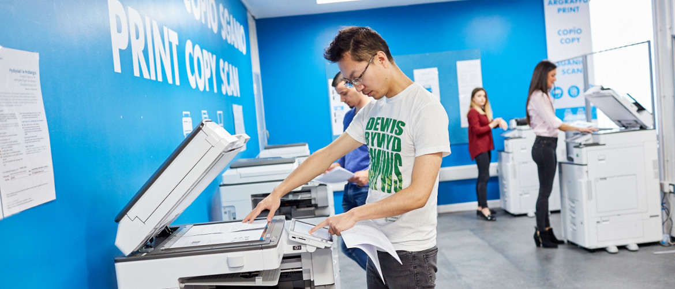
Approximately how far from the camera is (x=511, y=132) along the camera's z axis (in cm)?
561

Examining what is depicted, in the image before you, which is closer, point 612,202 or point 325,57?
point 325,57

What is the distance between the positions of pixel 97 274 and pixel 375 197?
0.93m

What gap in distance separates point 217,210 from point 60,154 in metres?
2.12

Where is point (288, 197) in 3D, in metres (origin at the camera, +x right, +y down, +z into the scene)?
(-0.31, 0.33, 2.98)

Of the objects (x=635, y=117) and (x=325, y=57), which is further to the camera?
(x=635, y=117)

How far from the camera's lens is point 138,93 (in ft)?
6.61

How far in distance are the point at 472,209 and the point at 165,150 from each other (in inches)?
189

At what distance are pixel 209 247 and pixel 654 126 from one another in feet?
13.0

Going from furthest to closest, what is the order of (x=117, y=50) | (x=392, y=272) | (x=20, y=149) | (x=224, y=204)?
(x=224, y=204) > (x=117, y=50) > (x=392, y=272) > (x=20, y=149)

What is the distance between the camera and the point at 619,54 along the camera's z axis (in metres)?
4.85

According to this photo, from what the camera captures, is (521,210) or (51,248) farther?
(521,210)

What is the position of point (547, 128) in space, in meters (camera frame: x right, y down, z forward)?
(1.73, -0.14, 3.95)

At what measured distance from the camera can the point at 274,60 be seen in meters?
6.10

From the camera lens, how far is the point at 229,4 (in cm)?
441

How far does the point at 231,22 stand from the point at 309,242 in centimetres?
349

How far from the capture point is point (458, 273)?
3713 mm

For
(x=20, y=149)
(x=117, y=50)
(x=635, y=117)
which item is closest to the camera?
(x=20, y=149)

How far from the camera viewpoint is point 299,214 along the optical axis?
300cm

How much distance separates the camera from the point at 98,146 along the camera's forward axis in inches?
62.9

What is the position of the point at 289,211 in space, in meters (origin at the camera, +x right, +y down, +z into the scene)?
(-0.31, 0.43, 3.07)

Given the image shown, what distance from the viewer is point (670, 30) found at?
3.92 meters

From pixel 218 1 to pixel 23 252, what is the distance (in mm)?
3051
